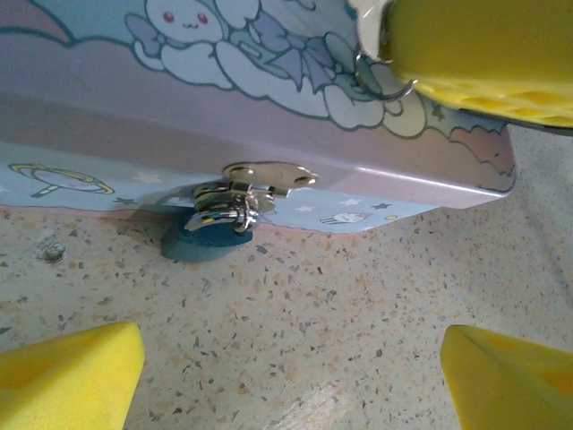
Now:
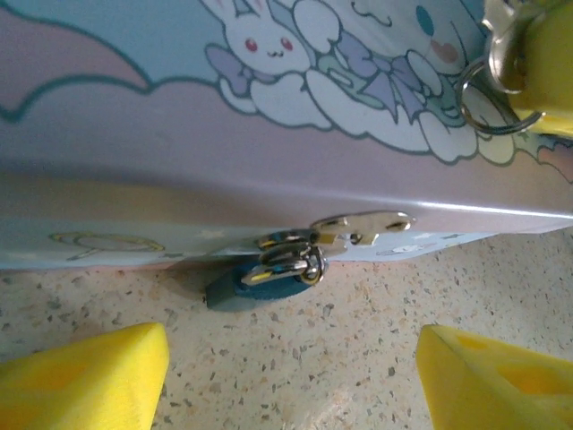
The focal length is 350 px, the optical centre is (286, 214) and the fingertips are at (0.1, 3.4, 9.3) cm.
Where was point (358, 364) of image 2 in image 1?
[331, 344]
